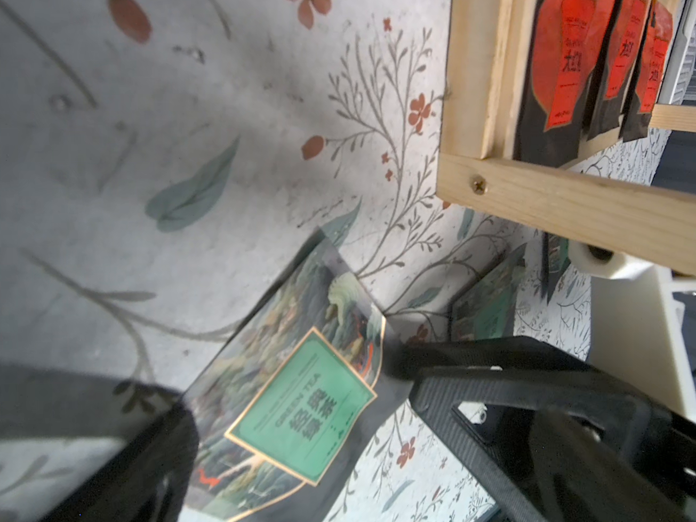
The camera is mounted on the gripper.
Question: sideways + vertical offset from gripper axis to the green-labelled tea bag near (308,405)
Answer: left 1.9cm, down 2.5cm

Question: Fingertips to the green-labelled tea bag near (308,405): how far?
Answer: 4.1cm

